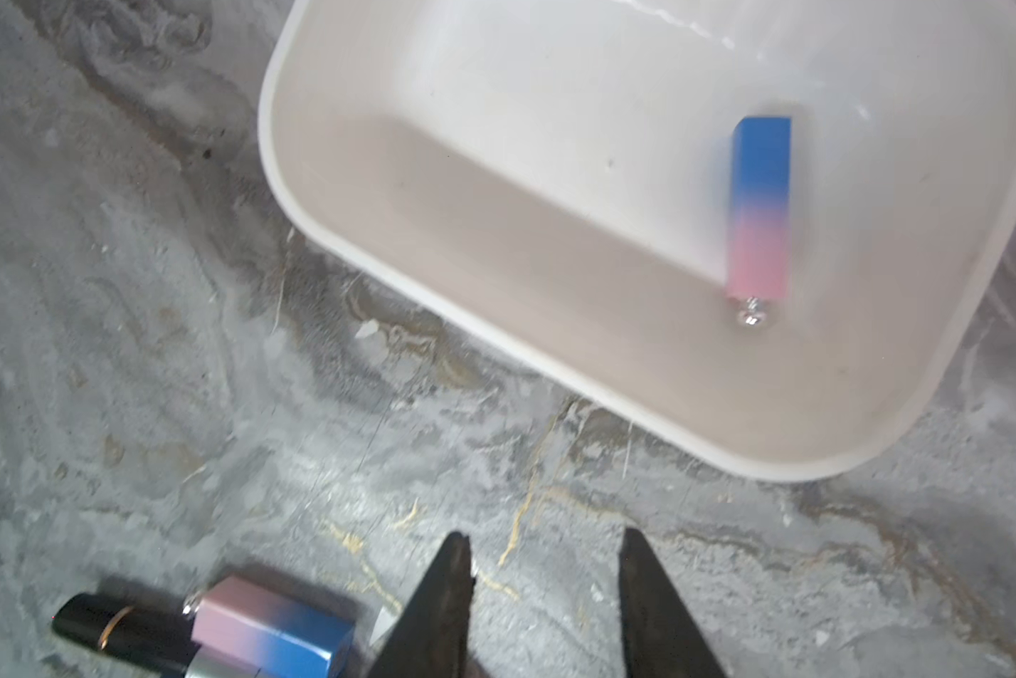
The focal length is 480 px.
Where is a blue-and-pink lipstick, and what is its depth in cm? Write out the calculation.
Pixel: (761, 209)
Edge pixels: (729, 219), (787, 221)
Size in pixels = √((787 - 729)² + (221 - 219)²) = 58 px
Actual size ≈ 2.2 cm
Depth = focal length · actual size / size in pixels = 480 · 2.2 / 58 = 18.2 cm
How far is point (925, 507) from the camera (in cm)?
20.1
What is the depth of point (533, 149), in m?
0.228
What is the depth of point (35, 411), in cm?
26.2
